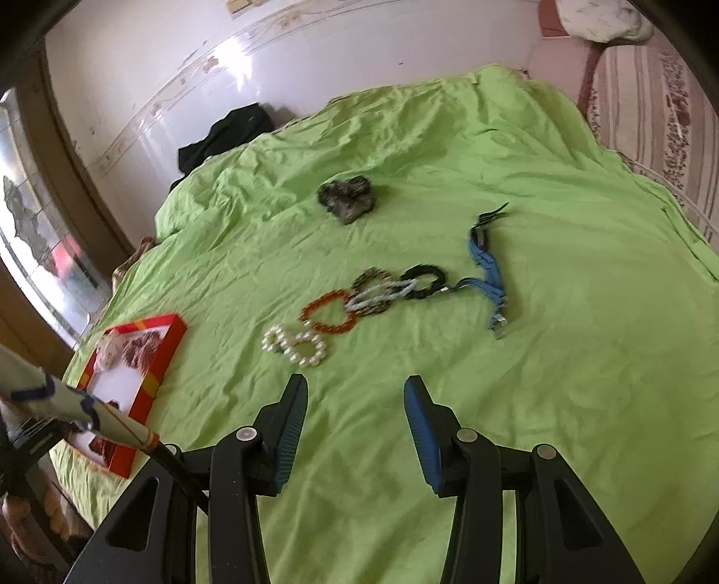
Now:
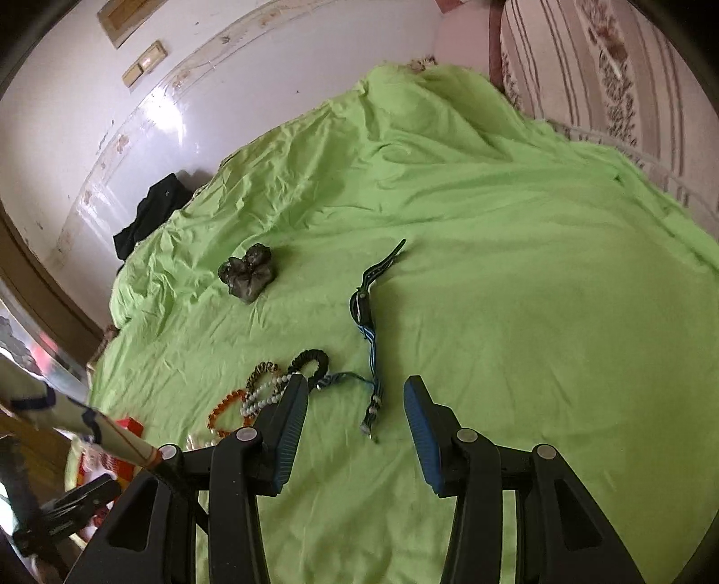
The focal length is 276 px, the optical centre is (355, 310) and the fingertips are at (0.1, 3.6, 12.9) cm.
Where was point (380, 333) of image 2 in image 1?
[498, 260]
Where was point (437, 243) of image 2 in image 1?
[531, 213]
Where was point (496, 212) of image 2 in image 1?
[577, 203]
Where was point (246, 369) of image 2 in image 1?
[351, 273]
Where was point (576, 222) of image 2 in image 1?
[634, 226]
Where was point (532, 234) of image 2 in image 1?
[604, 224]
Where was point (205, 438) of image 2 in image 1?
[294, 331]
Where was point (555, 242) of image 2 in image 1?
[620, 233]
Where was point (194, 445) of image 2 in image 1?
[282, 334]
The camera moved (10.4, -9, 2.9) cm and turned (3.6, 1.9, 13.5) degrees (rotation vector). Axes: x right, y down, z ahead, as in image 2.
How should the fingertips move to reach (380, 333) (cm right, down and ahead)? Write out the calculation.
Match in image 1: (498, 260)
Lens distortion: too large to triangulate
Depth by eye ≈ 25.2 cm
Right of the camera = (x - centre x) * depth / focal length = (380 - 355) * 25.2 / 276 = 2.3 cm
Down from the camera = (y - centre y) * depth / focal length = (333 - 310) * 25.2 / 276 = 2.1 cm
Offset = (right, down, depth) - fingertips = (2.3, 2.1, 25.2) - (0.1, 3.6, 12.9) = (2.2, -1.5, 12.3) cm
Is that point where the fingertips would close? no
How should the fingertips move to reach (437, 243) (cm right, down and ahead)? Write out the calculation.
Match in image 1: (531, 213)
Lens distortion: too large to triangulate
Depth by eye ≈ 29.0 cm
Right of the camera ≈ 9.2 cm
Down from the camera ≈ -7.4 cm
Offset = (right, down, depth) - fingertips = (9.2, -7.4, 29.0) - (0.1, 3.6, 12.9) = (9.1, -11.0, 16.1) cm
Is that point where the fingertips would close? no
